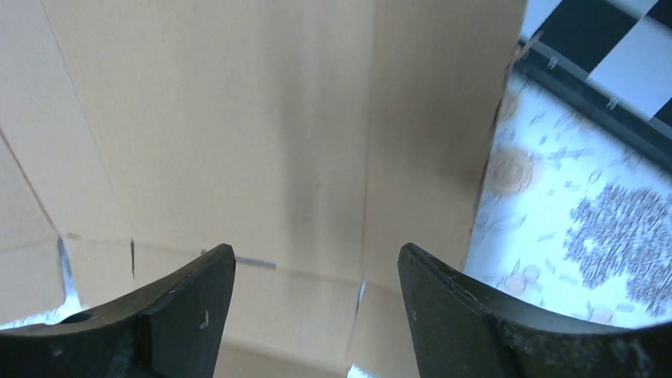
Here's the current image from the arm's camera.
fingertips to the box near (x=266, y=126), forward component along the gripper's pointing direction only? Measure in centimetres.
9.1 cm
Need the left-right offset of the checkered board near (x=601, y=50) wrt the fingertips. Measure in centimetres.
right 14.5 cm
In the direction the gripper is pointing, how far off is the checkered board? Measure in centimetres.
9.7 cm
Side offset from my fingertips to the box? Measure in centimetres.
left 3.0 cm
